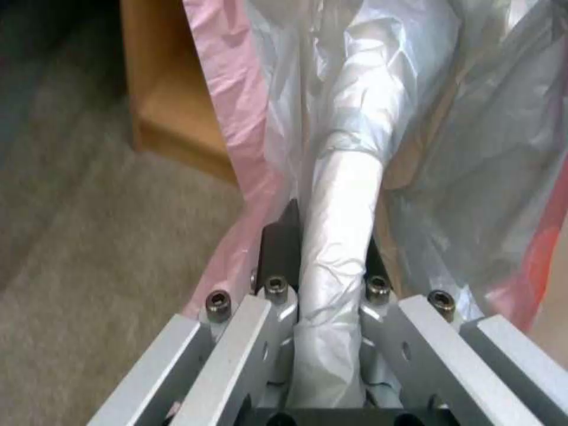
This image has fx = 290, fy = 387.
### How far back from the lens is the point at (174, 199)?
Approximately 49.3 centimetres.

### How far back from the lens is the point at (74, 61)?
Approximately 55.4 centimetres.

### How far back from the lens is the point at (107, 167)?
Approximately 48.3 centimetres.

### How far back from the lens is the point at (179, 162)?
Approximately 52.5 centimetres.

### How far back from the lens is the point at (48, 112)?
Approximately 49.2 centimetres.

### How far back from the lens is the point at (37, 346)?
Approximately 35.5 centimetres.

